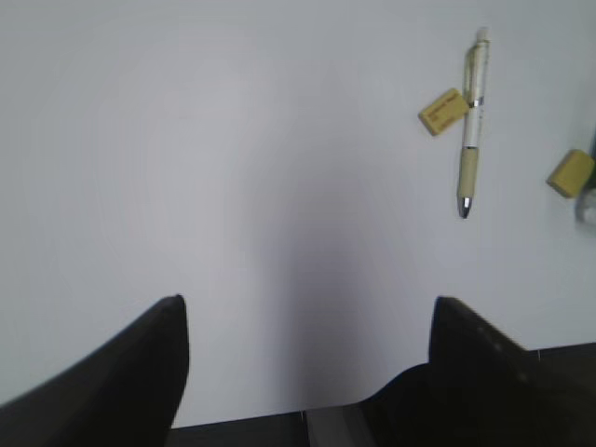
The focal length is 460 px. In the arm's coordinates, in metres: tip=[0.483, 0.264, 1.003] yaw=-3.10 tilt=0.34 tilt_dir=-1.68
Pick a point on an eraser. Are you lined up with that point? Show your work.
Eraser: pixel (450, 107)
Going straight down, the gripper lands at: (286, 241)
Gap right in the picture ≈ 0.120 m
Gap up in the picture ≈ 0.100 m
Picture right, in the arm's axes = (cos(yaw), sin(yaw)) = (cos(-3.10), sin(-3.10)) = (-0.999, -0.042)
Picture up, in the arm's axes = (-sin(yaw), cos(yaw)) = (0.042, -0.999)
Move = gap right × picture right + gap up × picture up = 0.120 × (-0.999, -0.042) + 0.100 × (0.042, -0.999) = (-0.116, -0.105) m
Goal = tip + move = (0.483, 0.264) + (-0.116, -0.105) = (0.367, 0.159) m
Distance to move = √((-0.116)² + (-0.105)²) = 0.156 m
Lined up (within 0.02 m)? 0.156 ≥ 0.02, so no
